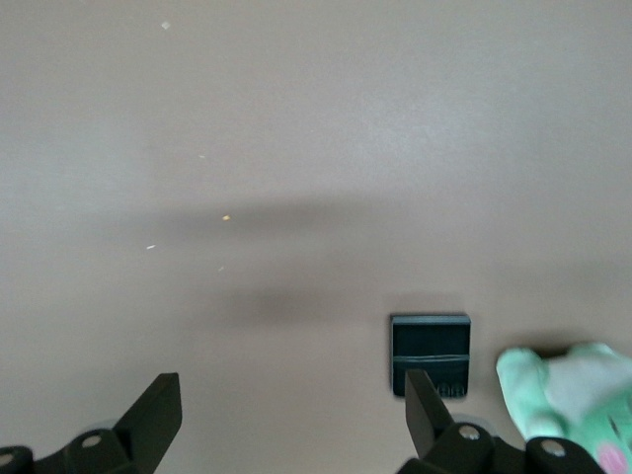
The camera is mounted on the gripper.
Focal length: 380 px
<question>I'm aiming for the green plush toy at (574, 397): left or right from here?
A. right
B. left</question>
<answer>A.</answer>
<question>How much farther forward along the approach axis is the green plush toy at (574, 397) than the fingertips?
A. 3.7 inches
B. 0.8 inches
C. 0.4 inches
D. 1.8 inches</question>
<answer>A.</answer>
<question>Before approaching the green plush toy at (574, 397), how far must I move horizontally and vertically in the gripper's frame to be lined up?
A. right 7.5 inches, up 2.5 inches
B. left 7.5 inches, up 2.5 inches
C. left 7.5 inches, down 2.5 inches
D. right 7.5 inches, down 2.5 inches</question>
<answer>D.</answer>
